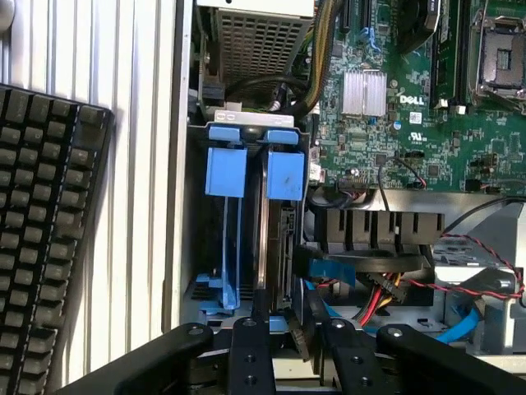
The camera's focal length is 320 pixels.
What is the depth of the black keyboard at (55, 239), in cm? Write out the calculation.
Real span: about 23.1 cm
Edge pixels: (55, 97), (55, 345)
Span in the image = 345 - 97 = 248 px
Depth = focal length * real span / span in the image = 320 * 23.1 / 248 = 29.8 cm
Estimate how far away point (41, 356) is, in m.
0.292
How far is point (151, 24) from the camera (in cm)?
32.9
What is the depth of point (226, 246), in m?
0.209
